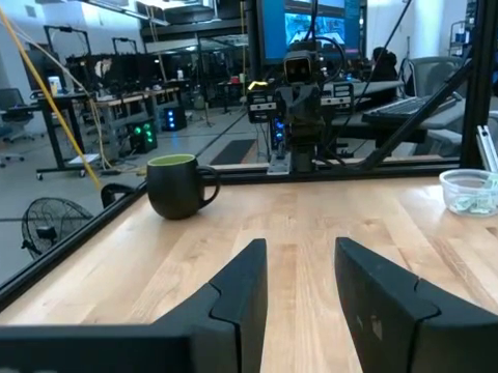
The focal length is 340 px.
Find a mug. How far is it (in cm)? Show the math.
Pixel: (176, 185)
Endpoints: (179, 153), (187, 217)
Size in the image = √((187 - 179)² + (217 - 153)²) = 64 px
True size ≈ 12.0 cm
Depth = focal length · true size / size in the image = 340 · 12.0 / 64 = 63.8 cm
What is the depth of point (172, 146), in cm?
396.4
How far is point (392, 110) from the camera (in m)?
1.022
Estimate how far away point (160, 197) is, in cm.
58.3
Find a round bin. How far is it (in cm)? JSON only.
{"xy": [475, 194], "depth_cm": 53.0}
